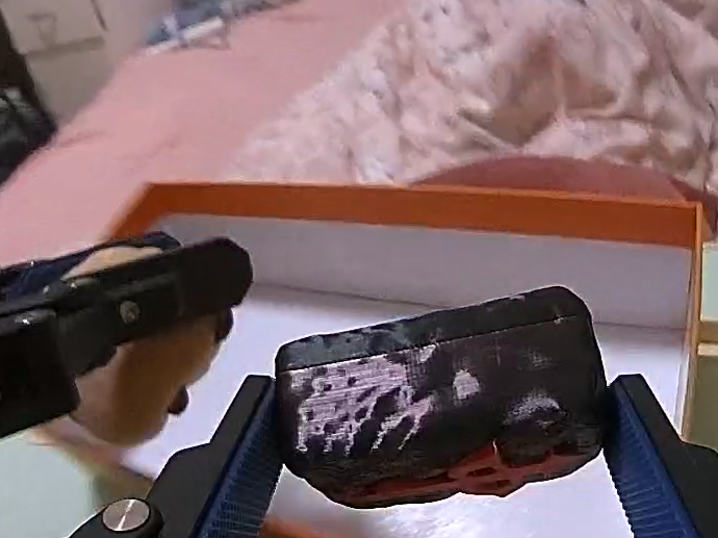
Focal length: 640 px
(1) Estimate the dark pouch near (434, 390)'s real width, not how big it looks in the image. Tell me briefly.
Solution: A grasp on the dark pouch near (434, 390) requires a jaw opening of about 0.03 m.
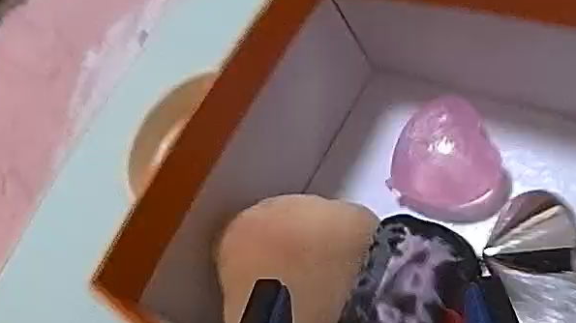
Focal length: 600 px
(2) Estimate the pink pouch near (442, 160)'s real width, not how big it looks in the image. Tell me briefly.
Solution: A grasp on the pink pouch near (442, 160) requires a jaw opening of about 0.04 m.
